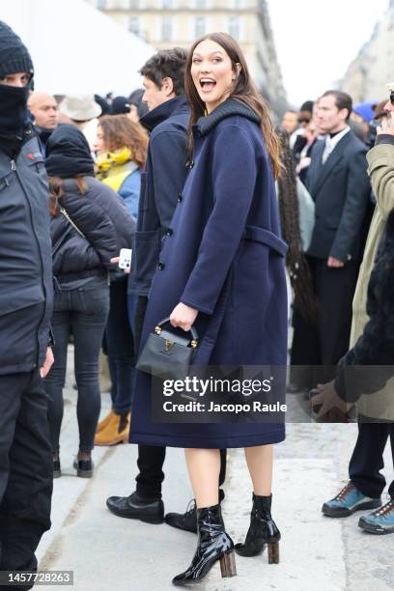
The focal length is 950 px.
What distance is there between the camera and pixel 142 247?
403cm

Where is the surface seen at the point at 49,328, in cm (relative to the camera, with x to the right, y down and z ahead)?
(-49, 11, 319)

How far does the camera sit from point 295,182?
6.43 meters

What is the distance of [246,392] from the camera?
3523 mm

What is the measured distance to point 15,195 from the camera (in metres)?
2.95

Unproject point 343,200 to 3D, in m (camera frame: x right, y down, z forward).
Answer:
(1.00, -0.65, 6.53)

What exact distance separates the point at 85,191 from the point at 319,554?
2126 mm

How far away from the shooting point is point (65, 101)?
272 inches

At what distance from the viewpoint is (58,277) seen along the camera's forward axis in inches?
190

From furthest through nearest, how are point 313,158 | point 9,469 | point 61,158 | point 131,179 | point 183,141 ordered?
point 313,158, point 131,179, point 61,158, point 183,141, point 9,469

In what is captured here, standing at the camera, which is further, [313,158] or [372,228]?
[313,158]

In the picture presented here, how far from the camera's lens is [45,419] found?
324 centimetres

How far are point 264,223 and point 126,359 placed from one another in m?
2.37

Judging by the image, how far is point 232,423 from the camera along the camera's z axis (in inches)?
138

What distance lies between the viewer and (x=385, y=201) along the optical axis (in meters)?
3.83

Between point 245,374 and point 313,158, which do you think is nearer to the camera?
point 245,374

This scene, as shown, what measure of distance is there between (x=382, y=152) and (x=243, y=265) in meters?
0.87

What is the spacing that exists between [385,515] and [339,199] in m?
2.92

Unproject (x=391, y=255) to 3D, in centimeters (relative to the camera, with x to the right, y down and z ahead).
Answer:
(79, -16, 386)

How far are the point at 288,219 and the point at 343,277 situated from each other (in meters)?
0.57

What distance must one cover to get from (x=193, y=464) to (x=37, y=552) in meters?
0.80

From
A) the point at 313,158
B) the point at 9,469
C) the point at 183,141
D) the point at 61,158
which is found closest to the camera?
the point at 9,469

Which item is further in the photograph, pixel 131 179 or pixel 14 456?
pixel 131 179
